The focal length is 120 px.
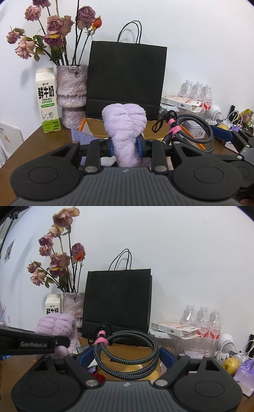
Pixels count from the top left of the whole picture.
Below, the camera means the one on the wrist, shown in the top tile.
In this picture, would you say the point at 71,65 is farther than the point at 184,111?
No

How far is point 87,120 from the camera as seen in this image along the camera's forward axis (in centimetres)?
37.1

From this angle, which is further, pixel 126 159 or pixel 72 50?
pixel 72 50

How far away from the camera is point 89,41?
1.388 feet

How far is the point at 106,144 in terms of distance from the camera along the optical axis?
10.8cm

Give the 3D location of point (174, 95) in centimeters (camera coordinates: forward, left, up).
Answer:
(47.0, -20.3, 4.1)

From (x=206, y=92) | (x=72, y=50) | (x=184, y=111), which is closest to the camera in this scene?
(x=184, y=111)

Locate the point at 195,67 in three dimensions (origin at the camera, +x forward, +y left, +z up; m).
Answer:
(0.464, -0.322, 0.176)

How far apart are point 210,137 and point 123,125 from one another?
0.490 ft

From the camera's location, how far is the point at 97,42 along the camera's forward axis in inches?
13.35

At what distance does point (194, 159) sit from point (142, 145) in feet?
0.173

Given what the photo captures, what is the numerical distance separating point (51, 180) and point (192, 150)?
0.318ft

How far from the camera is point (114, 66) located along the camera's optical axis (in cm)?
36.2

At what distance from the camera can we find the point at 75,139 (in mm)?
241

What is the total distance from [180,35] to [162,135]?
436mm

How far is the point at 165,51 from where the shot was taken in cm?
33.2

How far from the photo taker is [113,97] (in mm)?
389

